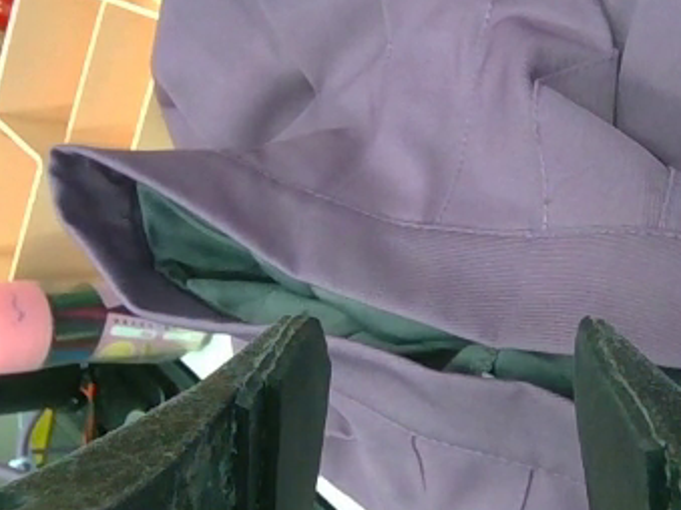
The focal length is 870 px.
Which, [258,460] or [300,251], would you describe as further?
[300,251]

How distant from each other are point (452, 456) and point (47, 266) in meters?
0.271

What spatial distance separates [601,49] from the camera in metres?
0.283

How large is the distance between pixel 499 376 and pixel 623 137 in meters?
0.078

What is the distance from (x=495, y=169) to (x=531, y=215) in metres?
0.023

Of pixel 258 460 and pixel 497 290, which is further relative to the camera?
pixel 497 290

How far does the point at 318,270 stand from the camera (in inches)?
10.93

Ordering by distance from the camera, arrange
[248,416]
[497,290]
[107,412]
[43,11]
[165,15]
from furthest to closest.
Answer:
[107,412], [43,11], [165,15], [497,290], [248,416]

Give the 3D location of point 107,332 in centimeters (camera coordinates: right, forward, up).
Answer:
(-11.2, 45.1, -3.7)

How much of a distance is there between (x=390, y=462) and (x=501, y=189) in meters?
0.108

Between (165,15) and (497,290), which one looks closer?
(497,290)

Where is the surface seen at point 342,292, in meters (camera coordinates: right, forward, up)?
(0.002, 0.271, -0.011)

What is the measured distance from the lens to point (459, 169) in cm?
29.1

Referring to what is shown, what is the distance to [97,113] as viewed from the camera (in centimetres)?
47.7

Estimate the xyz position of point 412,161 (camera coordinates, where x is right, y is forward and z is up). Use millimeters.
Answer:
(26, 305, 33)

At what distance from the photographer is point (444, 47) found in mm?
320

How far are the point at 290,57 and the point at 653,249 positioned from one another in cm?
20.6

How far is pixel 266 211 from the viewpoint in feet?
0.974

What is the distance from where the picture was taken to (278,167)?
319mm

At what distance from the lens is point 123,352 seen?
1.529ft

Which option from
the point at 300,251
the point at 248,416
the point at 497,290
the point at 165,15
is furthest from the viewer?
the point at 165,15

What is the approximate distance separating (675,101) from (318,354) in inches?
7.14

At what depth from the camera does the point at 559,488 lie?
0.264 meters
